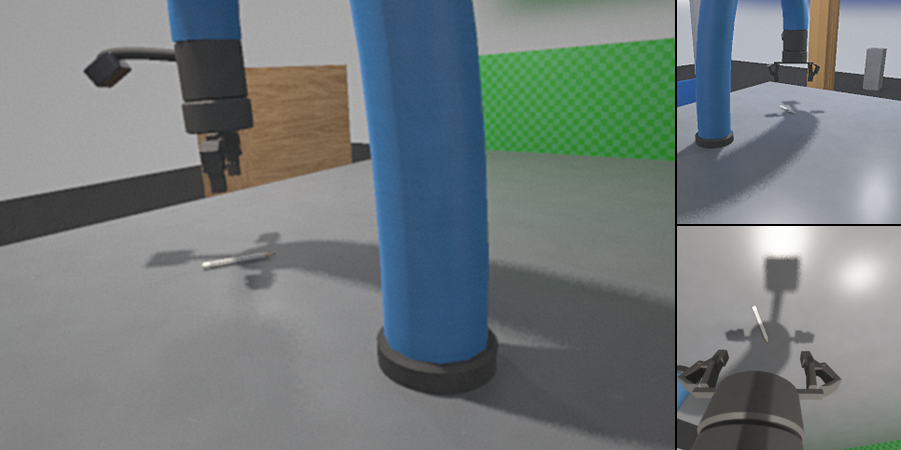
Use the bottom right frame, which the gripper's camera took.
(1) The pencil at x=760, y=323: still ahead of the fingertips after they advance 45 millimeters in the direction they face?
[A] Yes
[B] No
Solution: A
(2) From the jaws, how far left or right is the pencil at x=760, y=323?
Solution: left: 0.017 meters
